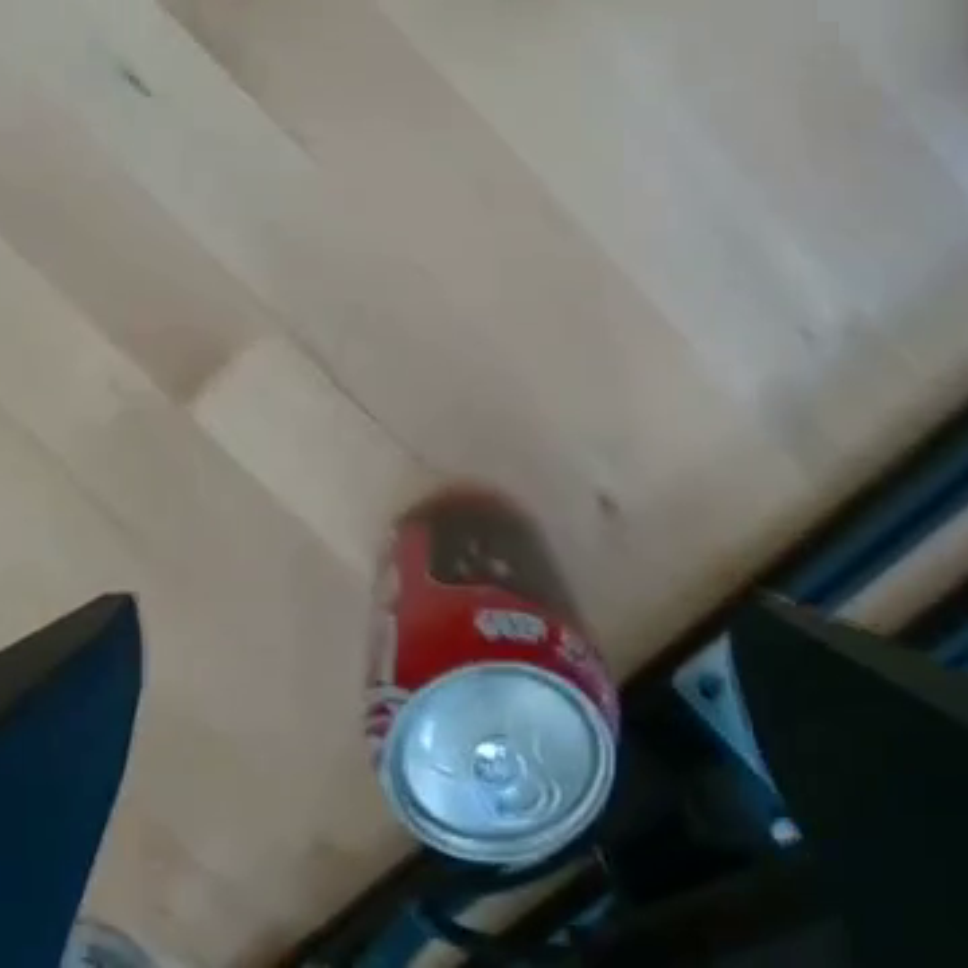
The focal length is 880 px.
- end effector approach distance the canned beverage at column 488, row 689 (cm): 8
- left/right shift for the canned beverage at column 488, row 689 (cm; positive means right): +2
- the canned beverage at column 488, row 689 vertical displacement from TCP boresight, wrist camera (cm; use signs: + is up): -6
